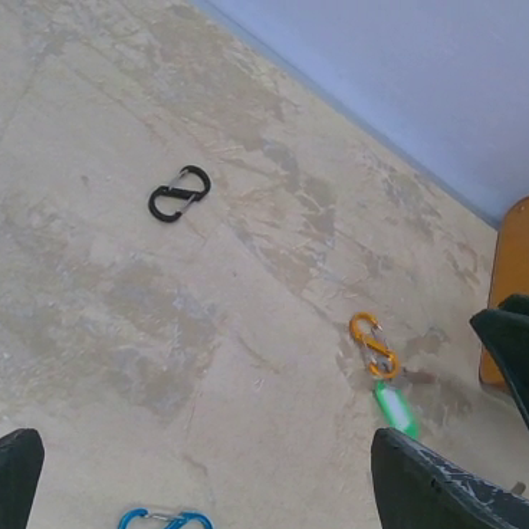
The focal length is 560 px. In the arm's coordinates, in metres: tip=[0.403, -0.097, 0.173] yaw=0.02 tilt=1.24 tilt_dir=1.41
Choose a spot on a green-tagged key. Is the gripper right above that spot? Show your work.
Green-tagged key: at (393, 404)
Where the gripper would land: (74, 498)
Offset right in the picture ≈ 0.206 m
Offset up in the picture ≈ 0.071 m
Picture right, in the arm's axes = (cos(yaw), sin(yaw)) = (cos(0.02), sin(0.02)) = (1.000, 0.020)
Picture up, in the arm's axes = (-sin(yaw), cos(yaw)) = (-0.020, 1.000)
Move = offset right · picture right + offset up · picture up = 0.206 · (1.000, 0.020) + 0.071 · (-0.020, 1.000) = (0.205, 0.075) m
New position = tip + move = (0.403, -0.097) + (0.205, 0.075) = (0.608, -0.022) m
Length of the move = √(0.205² + 0.075²) = 0.218 m
Lined up (within 0.02 m)? 0.218 ≥ 0.02, so no
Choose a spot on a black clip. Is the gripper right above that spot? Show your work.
Black clip: at (166, 191)
Where the gripper would land: (74, 498)
Offset right in the picture ≈ 0.036 m
Offset up in the picture ≈ 0.186 m
Picture right, in the arm's axes = (cos(yaw), sin(yaw)) = (cos(0.02), sin(0.02)) = (1.000, 0.020)
Picture up, in the arm's axes = (-sin(yaw), cos(yaw)) = (-0.020, 1.000)
Move = offset right · picture right + offset up · picture up = 0.036 · (1.000, 0.020) + 0.186 · (-0.020, 1.000) = (0.032, 0.187) m
New position = tip + move = (0.403, -0.097) + (0.032, 0.187) = (0.435, 0.090) m
Length of the move = √(0.032² + 0.187²) = 0.190 m
Lined up (within 0.02 m)? 0.190 ≥ 0.02, so no
